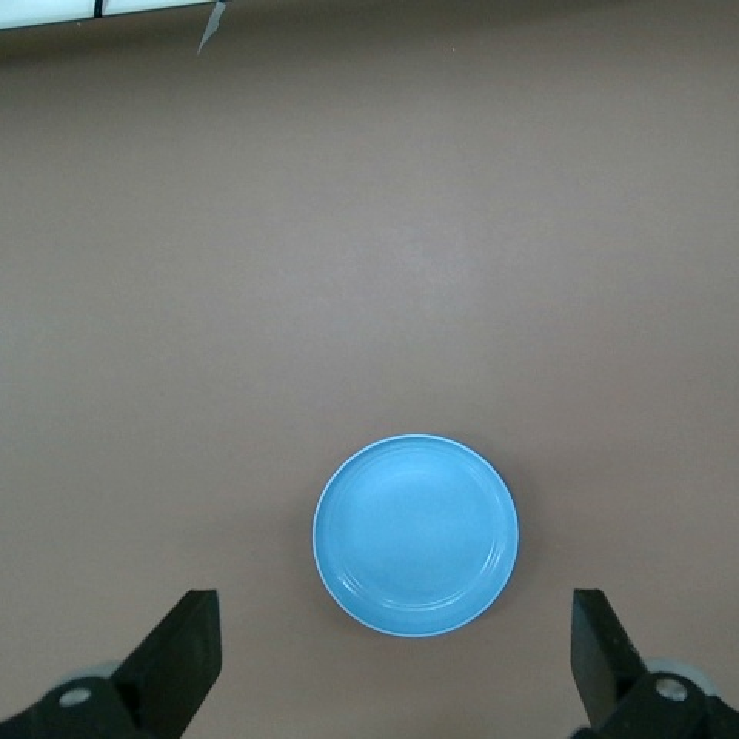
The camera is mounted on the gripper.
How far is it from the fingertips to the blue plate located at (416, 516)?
43 cm
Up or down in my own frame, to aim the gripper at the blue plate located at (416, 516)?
down
